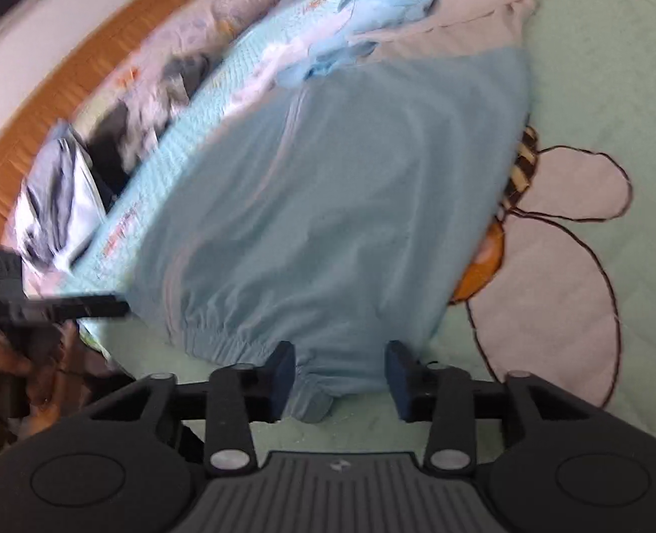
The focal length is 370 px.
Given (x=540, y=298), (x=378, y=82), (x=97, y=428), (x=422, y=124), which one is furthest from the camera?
(x=378, y=82)

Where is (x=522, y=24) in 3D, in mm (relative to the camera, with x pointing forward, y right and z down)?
(201, 138, -174)

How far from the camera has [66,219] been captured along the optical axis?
66.3cm

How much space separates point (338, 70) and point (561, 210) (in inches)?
9.92

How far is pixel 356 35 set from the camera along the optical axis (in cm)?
32.5

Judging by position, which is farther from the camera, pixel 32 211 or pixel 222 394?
pixel 32 211

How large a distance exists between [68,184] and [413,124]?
0.763 m

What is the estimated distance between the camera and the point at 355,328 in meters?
0.152

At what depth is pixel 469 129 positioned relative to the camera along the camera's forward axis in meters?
0.171

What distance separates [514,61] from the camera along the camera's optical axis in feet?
0.586

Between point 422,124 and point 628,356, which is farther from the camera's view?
point 422,124

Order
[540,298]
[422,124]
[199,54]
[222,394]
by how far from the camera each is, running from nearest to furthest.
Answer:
[222,394]
[540,298]
[422,124]
[199,54]

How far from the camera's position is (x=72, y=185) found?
0.655 m

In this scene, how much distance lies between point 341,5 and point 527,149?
0.471m

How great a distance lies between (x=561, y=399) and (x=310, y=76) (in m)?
0.351

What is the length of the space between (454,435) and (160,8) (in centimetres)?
200.6

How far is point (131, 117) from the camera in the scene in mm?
774

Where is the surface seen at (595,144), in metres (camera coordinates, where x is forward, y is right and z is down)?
(0.126, 0.115, -0.053)

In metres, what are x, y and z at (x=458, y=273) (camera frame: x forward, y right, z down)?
(0.139, 0.050, 0.003)

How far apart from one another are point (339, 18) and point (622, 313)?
46.6cm

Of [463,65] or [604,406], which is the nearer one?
[604,406]

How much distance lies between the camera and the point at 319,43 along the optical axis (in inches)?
14.44

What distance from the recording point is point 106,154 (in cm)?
74.8
